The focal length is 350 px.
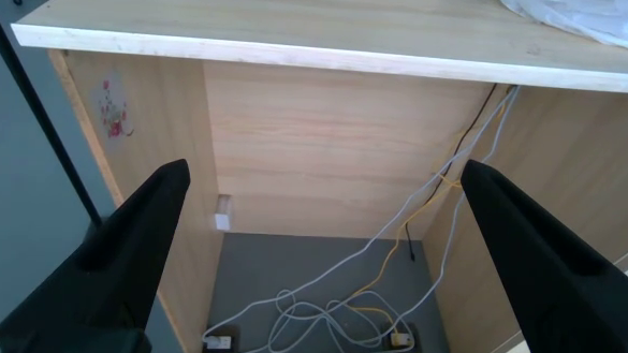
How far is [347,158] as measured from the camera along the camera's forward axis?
105.7 centimetres

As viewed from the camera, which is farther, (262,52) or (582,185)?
(582,185)

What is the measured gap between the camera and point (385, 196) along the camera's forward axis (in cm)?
117.7

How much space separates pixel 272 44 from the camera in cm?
30.6

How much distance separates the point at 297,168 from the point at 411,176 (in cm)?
34.6

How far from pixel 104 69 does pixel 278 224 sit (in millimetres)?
913

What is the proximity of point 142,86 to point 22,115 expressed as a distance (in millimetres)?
1109

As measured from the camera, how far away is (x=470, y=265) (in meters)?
1.027

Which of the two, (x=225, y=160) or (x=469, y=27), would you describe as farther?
(x=225, y=160)

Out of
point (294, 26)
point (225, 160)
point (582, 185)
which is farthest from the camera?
point (225, 160)

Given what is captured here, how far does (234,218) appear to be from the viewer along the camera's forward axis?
1.220 m

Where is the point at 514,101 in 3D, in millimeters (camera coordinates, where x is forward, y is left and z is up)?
(884, -477, 177)

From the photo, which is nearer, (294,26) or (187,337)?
(294,26)

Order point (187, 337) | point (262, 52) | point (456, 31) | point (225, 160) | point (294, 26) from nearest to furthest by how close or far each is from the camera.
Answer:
point (262, 52) → point (294, 26) → point (456, 31) → point (187, 337) → point (225, 160)

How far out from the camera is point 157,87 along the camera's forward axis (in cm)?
56.4

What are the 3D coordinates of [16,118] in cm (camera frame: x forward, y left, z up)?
(127.4, 105.8, 20.7)

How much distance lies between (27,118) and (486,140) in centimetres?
149.5

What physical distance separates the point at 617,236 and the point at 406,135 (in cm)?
50.7

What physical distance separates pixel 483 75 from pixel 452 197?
87.5 centimetres

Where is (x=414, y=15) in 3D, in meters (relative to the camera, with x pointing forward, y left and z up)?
(0.393, -0.107, 0.170)

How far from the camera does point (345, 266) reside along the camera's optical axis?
1.243 metres

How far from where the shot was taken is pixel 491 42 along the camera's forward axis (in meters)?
0.361

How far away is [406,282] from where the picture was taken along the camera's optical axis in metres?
1.228
